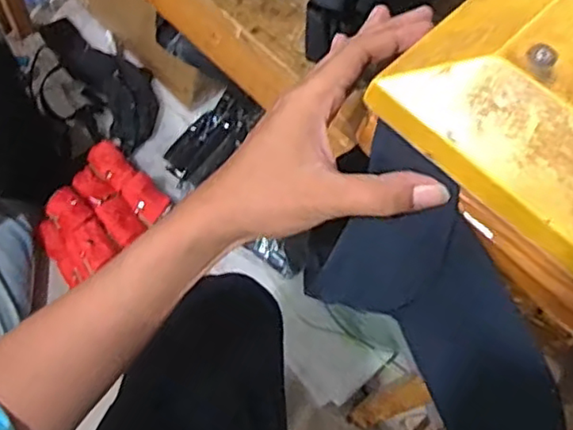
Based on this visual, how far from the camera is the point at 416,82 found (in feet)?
1.118

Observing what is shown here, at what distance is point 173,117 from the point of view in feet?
4.324

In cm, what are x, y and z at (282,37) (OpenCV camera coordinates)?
(-0.5, -16.0, 55.8)

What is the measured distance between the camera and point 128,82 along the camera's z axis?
121.0 centimetres

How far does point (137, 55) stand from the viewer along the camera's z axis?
4.351 ft

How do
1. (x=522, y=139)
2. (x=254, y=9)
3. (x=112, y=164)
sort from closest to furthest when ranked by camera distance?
(x=522, y=139), (x=254, y=9), (x=112, y=164)

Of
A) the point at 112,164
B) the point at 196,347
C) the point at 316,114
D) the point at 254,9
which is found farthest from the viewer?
the point at 112,164

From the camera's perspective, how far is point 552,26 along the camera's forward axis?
34.0 centimetres

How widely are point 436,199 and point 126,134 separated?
930 millimetres

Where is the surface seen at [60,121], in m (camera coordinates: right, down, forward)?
(-0.502, -0.206, 1.310)

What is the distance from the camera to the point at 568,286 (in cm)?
35.1

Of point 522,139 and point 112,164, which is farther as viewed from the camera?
point 112,164

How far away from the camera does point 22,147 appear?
1.281 meters

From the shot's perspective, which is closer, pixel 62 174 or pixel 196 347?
pixel 196 347

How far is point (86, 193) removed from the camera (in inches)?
45.77

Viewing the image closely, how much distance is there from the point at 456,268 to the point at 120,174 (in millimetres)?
874

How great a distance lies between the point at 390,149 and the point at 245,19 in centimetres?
25.1

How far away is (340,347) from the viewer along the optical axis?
1.163m

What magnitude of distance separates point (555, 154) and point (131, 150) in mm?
990

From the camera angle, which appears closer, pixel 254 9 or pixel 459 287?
pixel 459 287

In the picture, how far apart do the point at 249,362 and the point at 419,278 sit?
34.9cm

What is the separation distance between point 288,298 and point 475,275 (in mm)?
802

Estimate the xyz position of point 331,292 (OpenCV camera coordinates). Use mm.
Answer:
(26, 49, 419)
